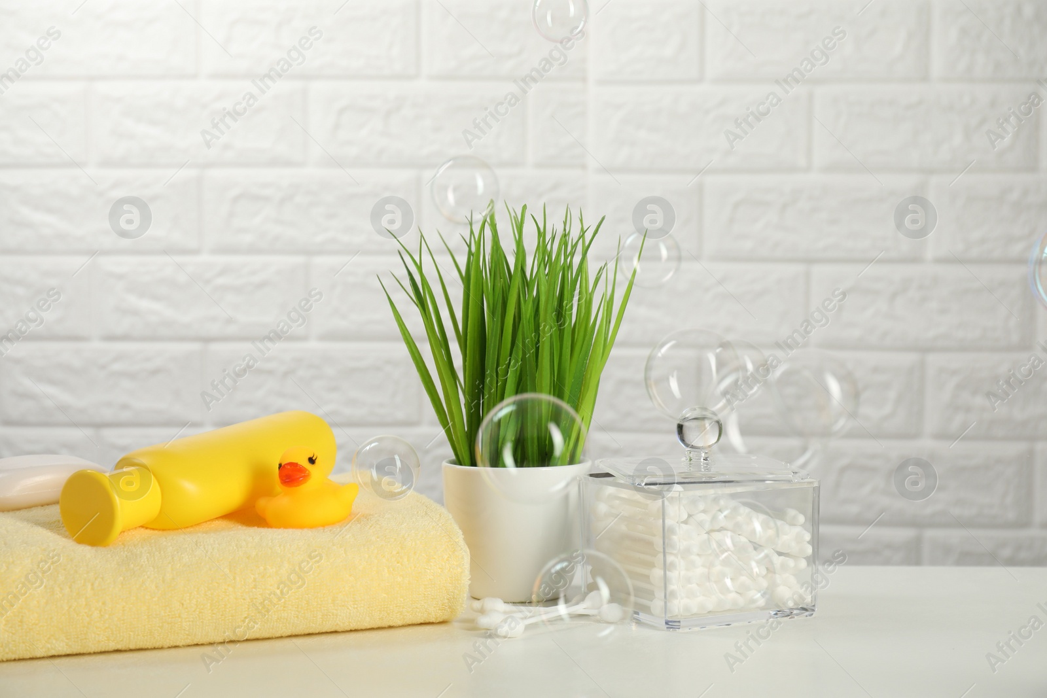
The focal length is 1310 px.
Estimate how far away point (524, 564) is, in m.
0.78
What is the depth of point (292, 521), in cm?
74.8
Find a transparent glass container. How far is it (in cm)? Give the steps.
Location: (707, 537)
Opposite edges: (584, 509), (816, 560)
Size in pixels = sqrt((816 - 584)**2 + (560 - 509)**2) = 238 px
Physical size ~ 13.1 cm
Distance = focal length * physical size / size in pixels = 1310 * 13.1 / 238 = 72.1 cm
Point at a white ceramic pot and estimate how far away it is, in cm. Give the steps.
Location: (513, 523)
Opposite edges: (476, 598), (539, 468)
Size in pixels = sqrt((539 - 476)**2 + (598 - 468)**2) = 144 px
Physical size ~ 8.5 cm
Distance = focal length * physical size / size in pixels = 1310 * 8.5 / 144 = 77.3 cm
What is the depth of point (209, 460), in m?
0.75
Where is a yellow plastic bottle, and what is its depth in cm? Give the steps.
Location: (188, 478)
Opposite edges: (63, 518), (331, 432)
Size in pixels = sqrt((331 - 63)**2 + (518 - 432)**2) = 281 px
Physical size ~ 15.9 cm
Distance = focal length * physical size / size in pixels = 1310 * 15.9 / 281 = 74.1 cm
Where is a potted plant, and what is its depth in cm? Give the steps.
Location: (514, 385)
Opposite edges: (508, 598), (523, 206)
Size in pixels = sqrt((523 - 508)**2 + (598 - 206)**2) = 392 px
Physical size ~ 23.4 cm
Distance = focal length * physical size / size in pixels = 1310 * 23.4 / 392 = 78.2 cm
